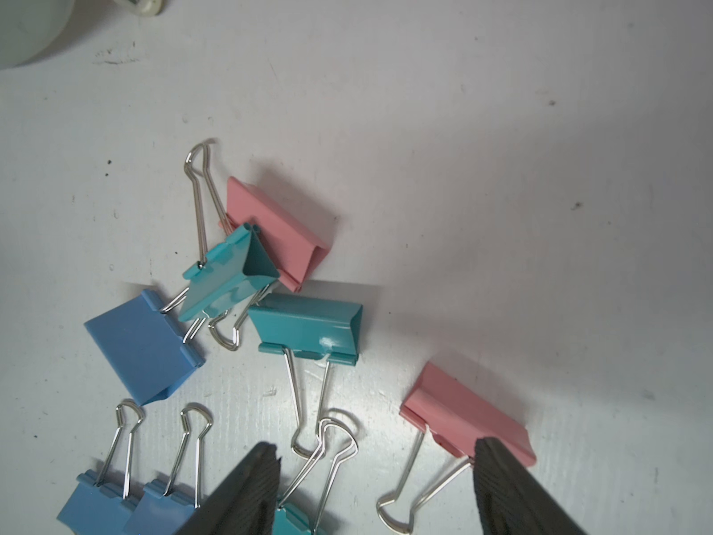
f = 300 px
Operator: Within 0.02 metres, is the end effector aimed at the pink binder clip located at (468, 417)?
Robot: no
Operator: Looking at this photo, what's the depth of the pink binder clip located at (468, 417), in metres?
Robot: 0.121 metres
